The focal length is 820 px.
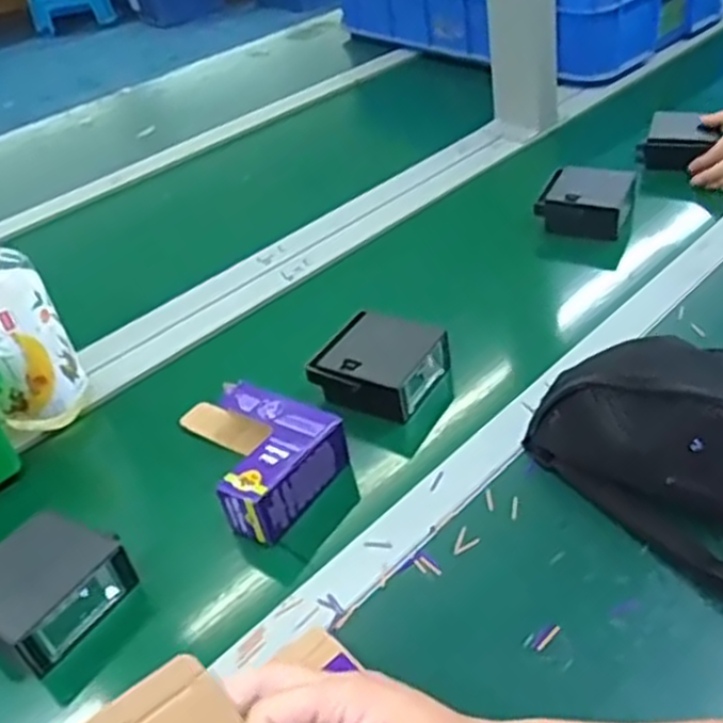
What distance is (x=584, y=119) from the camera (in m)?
1.38

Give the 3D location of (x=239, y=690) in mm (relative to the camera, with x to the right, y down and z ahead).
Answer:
(-55, 151, 388)

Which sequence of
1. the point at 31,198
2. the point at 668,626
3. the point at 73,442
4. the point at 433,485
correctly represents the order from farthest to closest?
the point at 31,198 → the point at 73,442 → the point at 433,485 → the point at 668,626

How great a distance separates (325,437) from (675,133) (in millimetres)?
606

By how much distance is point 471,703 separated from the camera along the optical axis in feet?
1.56

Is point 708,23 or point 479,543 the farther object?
point 708,23

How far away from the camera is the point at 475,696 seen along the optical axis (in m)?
0.48

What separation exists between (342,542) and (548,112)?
0.69 meters

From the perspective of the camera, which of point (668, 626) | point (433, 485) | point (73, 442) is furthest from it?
point (73, 442)

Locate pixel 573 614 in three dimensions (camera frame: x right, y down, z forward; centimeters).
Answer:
(13.3, 15.9, 50.3)

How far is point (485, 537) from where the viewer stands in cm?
56.2

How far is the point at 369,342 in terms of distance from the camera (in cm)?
70.6

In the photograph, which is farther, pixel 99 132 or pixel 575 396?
pixel 99 132

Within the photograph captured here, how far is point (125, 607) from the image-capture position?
0.59 metres

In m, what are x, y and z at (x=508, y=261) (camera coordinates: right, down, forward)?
(0.252, -0.171, 1.383)

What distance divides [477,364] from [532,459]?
86.4cm

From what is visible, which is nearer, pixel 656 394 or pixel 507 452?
pixel 656 394

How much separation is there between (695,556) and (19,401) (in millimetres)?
539

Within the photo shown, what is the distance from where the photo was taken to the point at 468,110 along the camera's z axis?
4.391 feet

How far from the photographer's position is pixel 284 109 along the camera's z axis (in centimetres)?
131.0

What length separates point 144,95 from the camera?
4.555 ft

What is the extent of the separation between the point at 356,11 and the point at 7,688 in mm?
1203

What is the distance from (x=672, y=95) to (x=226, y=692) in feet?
4.43
